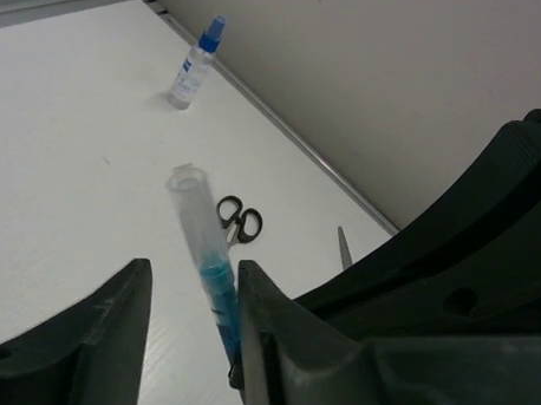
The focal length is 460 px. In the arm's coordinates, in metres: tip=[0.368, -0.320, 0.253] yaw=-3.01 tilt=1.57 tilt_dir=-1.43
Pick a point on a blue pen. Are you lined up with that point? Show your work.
Blue pen: pixel (226, 313)
Where the gripper would land if lowered straight down: (191, 269)
Offset right in the picture: about 0.014 m
Offset up in the picture: about -0.011 m
Picture right, in the arm's axes = (cos(yaw), sin(yaw)) = (cos(-3.01), sin(-3.01)) = (-0.991, -0.131)
Picture up, in the arm's axes = (-sin(yaw), cos(yaw)) = (0.131, -0.991)
Move = offset right * picture right + offset up * picture up = 0.014 * (-0.991, -0.131) + (-0.011) * (0.131, -0.991) = (-0.015, 0.009) m
New position = tip + move = (0.368, -0.320) + (-0.015, 0.009) = (0.353, -0.311) m
Distance to move = sqrt((-0.015)^2 + 0.009^2) = 0.017 m
Lined up (within 0.02 m)? 0.017 < 0.02, so yes
